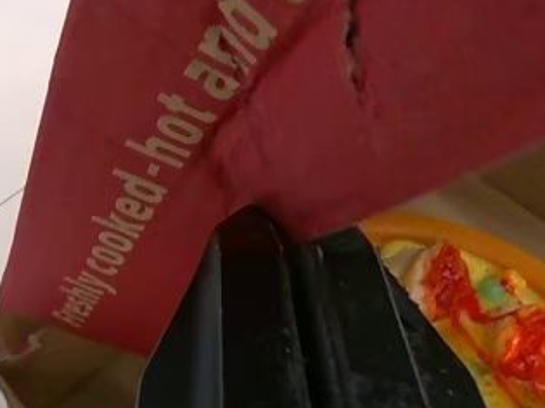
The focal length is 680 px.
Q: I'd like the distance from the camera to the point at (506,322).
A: around 245 mm
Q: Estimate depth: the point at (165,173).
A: around 105 mm
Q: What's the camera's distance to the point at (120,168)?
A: around 107 mm
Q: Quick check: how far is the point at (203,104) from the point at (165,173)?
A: around 19 mm
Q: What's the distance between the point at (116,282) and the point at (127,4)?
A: around 75 mm
